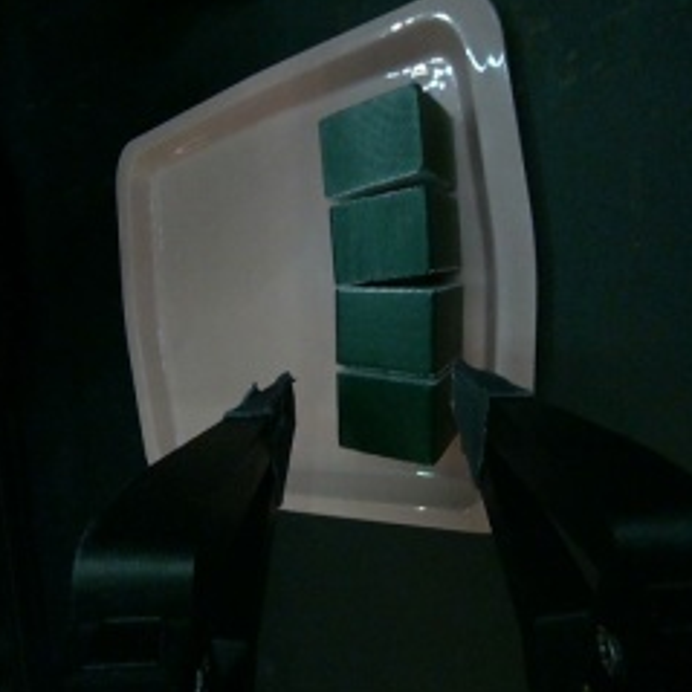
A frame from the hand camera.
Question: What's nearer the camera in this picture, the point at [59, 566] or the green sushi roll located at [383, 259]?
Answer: green sushi roll located at [383, 259]

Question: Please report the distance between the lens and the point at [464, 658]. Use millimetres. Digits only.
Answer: 188

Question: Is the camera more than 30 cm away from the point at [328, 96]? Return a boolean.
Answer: false

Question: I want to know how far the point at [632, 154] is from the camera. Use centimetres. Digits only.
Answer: 15.1

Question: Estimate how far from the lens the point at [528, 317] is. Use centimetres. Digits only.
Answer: 16.6

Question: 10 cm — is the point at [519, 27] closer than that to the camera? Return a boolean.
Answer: false

